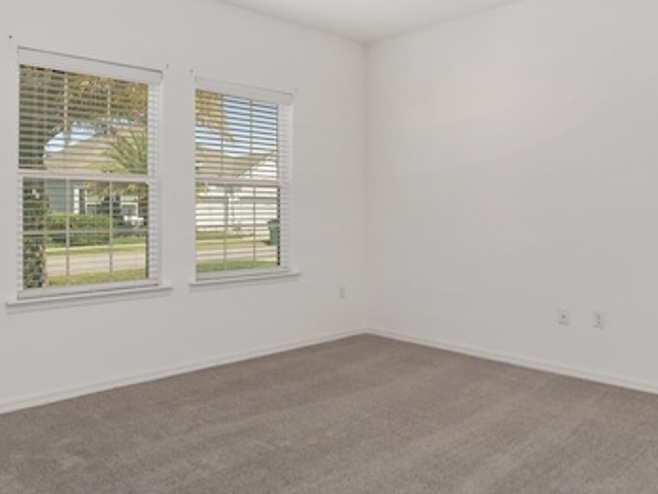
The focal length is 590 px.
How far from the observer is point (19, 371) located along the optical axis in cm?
382

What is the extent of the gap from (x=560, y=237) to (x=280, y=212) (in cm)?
236

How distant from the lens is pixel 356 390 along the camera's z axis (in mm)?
3903

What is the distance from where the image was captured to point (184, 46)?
173 inches

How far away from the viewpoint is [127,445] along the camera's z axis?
3.14 meters

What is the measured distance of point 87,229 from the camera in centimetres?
410

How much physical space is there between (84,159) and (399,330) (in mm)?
2942

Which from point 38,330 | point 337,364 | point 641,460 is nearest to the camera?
point 641,460

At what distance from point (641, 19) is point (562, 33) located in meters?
0.57

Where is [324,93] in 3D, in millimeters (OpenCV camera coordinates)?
(-27, -1393, 5284)

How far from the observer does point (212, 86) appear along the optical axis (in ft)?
15.1

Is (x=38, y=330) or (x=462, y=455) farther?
(x=38, y=330)

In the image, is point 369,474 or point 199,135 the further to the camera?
point 199,135

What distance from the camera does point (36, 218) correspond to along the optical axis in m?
3.89

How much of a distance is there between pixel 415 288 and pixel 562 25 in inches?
98.8

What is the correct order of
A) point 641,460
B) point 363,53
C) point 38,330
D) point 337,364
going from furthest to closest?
point 363,53
point 337,364
point 38,330
point 641,460

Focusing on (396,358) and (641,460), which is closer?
(641,460)

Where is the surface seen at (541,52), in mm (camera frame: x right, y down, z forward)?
(1594, -1458, 4151)

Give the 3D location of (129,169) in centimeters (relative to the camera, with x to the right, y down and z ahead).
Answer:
(-136, -55, 424)

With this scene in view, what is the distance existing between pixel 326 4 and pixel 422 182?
1691mm

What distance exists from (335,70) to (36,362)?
10.8ft

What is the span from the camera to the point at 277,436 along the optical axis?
318 cm

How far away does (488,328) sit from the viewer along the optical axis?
15.2ft
